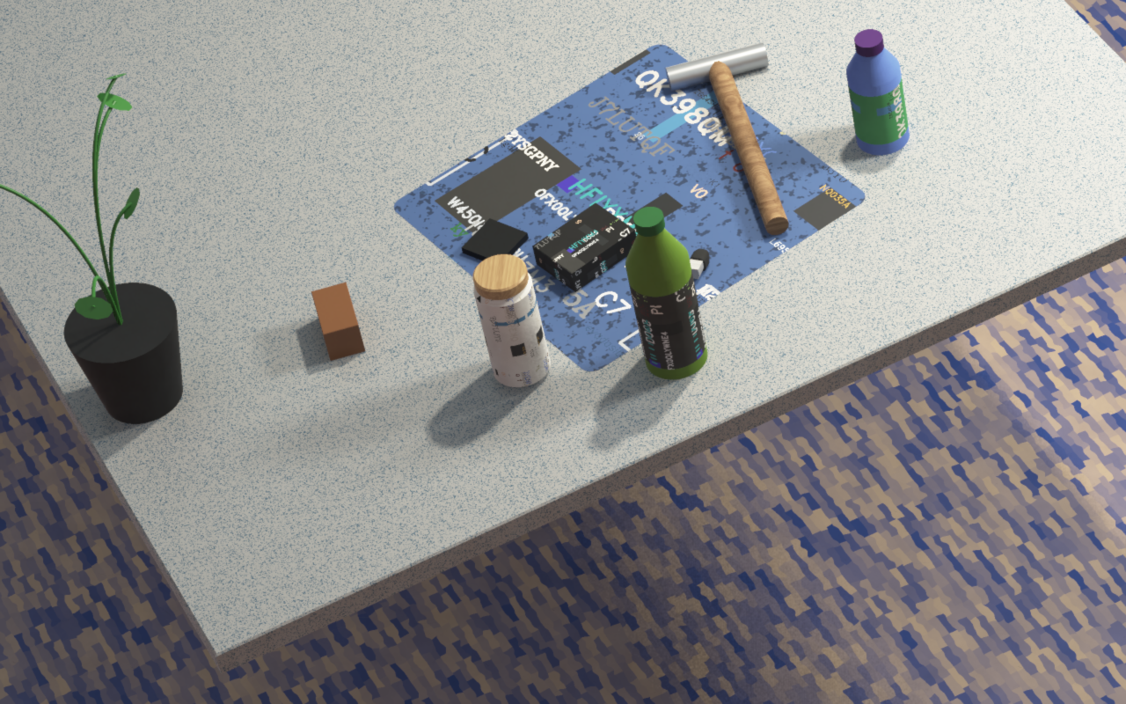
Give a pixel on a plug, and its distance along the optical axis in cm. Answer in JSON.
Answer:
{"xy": [699, 262], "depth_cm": 440.3}

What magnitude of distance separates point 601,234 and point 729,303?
0.164 metres

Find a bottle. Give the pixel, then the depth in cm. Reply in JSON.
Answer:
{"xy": [876, 96], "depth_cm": 444.4}

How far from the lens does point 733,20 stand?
185.11 inches

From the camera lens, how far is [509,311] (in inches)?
167.53

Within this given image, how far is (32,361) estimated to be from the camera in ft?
18.530

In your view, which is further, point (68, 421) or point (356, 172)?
point (68, 421)

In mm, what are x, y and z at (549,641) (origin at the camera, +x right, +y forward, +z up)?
(-17, 5132, -352)

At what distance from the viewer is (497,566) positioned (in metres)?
5.238

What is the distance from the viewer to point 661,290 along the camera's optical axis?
166.21 inches

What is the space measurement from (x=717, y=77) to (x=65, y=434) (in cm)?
130.9

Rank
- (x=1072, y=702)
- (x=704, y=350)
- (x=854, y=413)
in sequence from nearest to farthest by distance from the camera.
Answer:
(x=704, y=350) → (x=1072, y=702) → (x=854, y=413)

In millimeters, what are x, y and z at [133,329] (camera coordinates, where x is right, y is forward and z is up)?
(-440, 4335, 23)

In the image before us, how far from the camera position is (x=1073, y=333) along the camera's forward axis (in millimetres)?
5365

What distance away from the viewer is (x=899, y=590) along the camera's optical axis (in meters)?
5.100

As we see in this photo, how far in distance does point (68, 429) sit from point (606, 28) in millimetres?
1167

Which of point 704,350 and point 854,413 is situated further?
point 854,413

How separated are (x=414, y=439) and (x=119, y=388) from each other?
1.019ft

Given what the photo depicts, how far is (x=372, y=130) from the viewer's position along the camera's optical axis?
466.7cm
